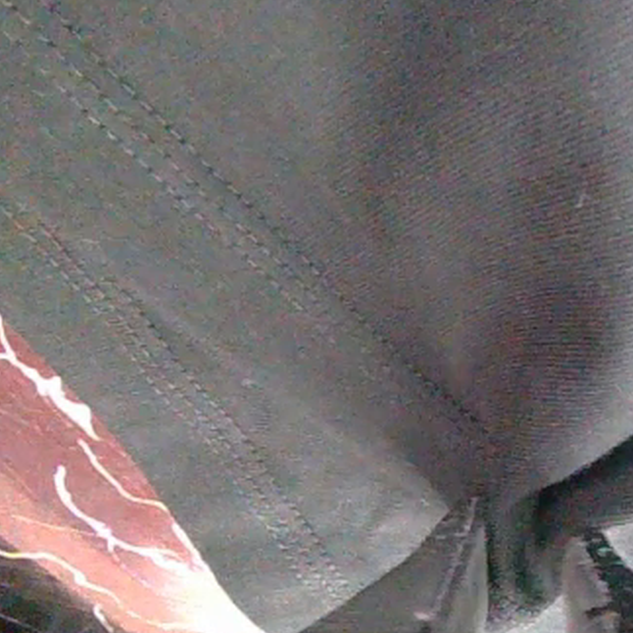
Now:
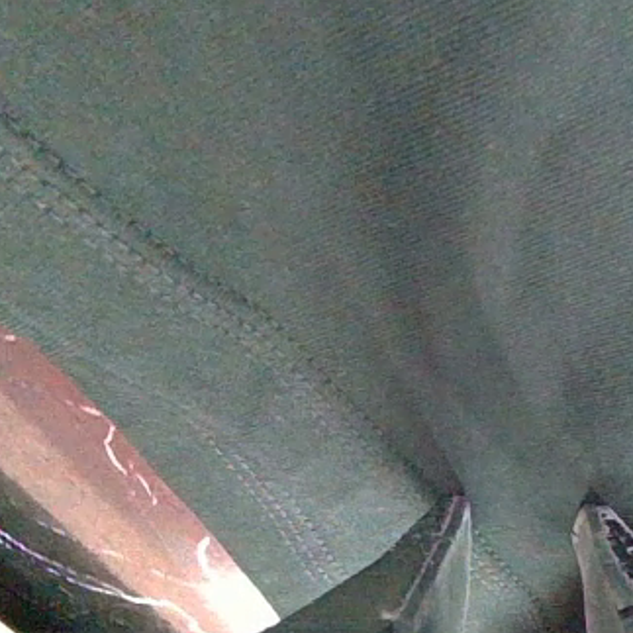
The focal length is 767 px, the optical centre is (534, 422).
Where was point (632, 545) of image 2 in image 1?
on the gripper
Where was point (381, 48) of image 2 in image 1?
out of view
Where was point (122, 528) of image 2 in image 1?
out of view
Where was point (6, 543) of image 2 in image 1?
out of view
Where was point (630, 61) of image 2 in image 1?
out of view
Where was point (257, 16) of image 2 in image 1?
out of view
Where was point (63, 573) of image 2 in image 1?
out of view
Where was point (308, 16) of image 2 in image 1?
out of view
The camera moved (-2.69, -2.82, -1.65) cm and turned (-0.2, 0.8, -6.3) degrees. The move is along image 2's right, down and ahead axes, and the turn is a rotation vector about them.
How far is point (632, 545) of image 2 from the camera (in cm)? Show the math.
In image 1: it moves with the camera, so can't triangulate
Depth: about 11.7 cm
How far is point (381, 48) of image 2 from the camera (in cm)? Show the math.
In image 1: out of view, so can't triangulate
Depth: about 9.5 cm
